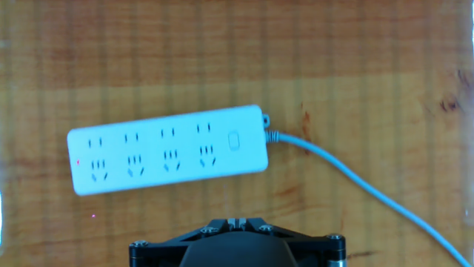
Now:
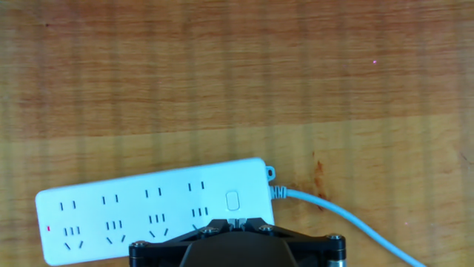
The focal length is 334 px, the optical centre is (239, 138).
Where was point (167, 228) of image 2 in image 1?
[178, 164]
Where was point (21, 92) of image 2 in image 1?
[52, 47]
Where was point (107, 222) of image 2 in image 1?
[128, 156]
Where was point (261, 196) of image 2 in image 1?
[257, 139]
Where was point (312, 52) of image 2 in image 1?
[303, 17]
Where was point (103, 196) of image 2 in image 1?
[125, 134]
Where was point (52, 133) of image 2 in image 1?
[79, 82]
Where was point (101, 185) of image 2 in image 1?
[122, 126]
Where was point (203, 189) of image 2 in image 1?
[209, 130]
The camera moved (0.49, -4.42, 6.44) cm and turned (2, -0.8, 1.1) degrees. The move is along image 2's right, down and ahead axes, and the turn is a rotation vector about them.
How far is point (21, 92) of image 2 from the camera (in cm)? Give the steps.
Match in image 1: (52, 47)
Lens distortion: small
Corrected for the turn = (52, 47) rotated by (-2, 0.8, -1.1) degrees = (58, 64)
Parallax in x = 58 - 21 = 37 px
Pixels from centre = 58 - 239 = -181 px
Depth = (focal length × move right - pixels from centre × move ahead) / parallax = (334 × 0.49 - (-181) × 6.44) / 37 = (163.66 - (-1165.64)) / 37 = 1329.3 / 37 = 35.9 cm
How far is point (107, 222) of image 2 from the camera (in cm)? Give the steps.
Match in image 1: (128, 156)
Lens distortion: small
Corrected for the turn = (128, 156) rotated by (-2, 0.8, -1.1) degrees = (133, 170)
Parallax in y = 170 - 222 = -52 px
Pixels from centre = 170 - 138 = 32 px
Depth = (focal length × move down - pixels from centre × move ahead) / parallax = (334 × (-4.42) - 32 × 6.44) / (-52) = (-1476.28 - 206.08) / (-52) = -1682.36 / (-52) = 32.4 cm
